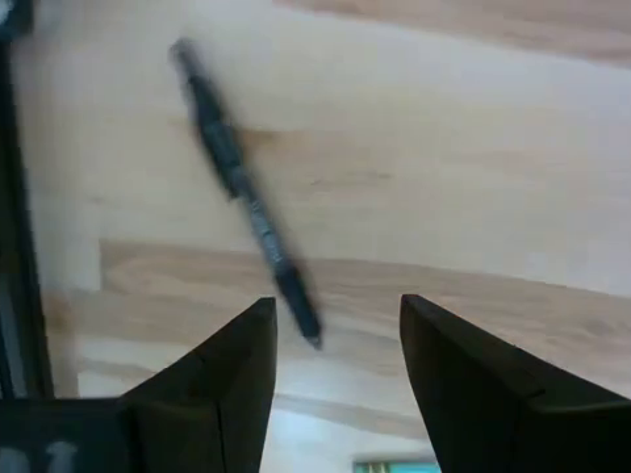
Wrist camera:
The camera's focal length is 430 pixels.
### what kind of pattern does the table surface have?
it has a wood grain pattern with lighter and darker bands.

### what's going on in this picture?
a blurry pen is lying on a wooden surface just beyond two dark gripper fingers, with a bit of a teal-edged object at the bottom and a dark object along the left edge.

### I'd like to know the distance between the spot at pixel [291, 343] and the dark pen at [245, 204].
Approximately 7.7 centimetres.

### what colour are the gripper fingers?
the gripper fingers are black.

